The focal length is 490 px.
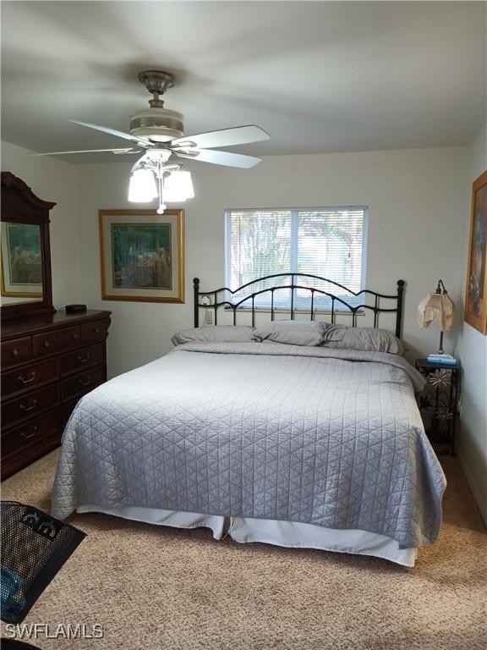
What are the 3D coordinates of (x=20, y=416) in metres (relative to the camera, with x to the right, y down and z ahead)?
(-1.56, 0.64, 3.40)

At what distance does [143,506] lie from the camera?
263 centimetres

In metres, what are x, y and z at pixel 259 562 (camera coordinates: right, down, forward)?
(0.08, 1.18, 2.41)

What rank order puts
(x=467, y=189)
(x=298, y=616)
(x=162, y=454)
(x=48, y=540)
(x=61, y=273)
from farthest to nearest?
(x=61, y=273), (x=467, y=189), (x=162, y=454), (x=298, y=616), (x=48, y=540)

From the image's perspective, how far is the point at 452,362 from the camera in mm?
3646

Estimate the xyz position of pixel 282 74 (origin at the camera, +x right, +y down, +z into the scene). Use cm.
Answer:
(19, -120, 234)

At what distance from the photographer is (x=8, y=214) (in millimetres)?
3736

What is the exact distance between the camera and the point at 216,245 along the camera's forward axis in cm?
448

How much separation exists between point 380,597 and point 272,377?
1344mm

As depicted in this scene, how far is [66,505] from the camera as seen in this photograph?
266cm

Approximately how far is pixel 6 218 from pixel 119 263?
1199mm

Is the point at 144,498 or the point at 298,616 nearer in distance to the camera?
the point at 298,616

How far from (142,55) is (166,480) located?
2.04 m

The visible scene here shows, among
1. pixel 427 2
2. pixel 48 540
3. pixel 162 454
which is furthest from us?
pixel 162 454

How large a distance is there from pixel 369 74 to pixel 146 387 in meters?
2.01

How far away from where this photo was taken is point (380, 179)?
159 inches

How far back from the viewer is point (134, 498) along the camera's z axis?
2623mm

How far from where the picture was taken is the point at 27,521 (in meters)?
1.29

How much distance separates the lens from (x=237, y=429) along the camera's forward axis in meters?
2.46

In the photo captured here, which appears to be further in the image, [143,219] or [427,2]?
[143,219]

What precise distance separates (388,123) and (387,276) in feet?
4.45

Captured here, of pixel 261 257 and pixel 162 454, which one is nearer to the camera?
pixel 162 454

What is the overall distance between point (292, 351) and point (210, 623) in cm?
204
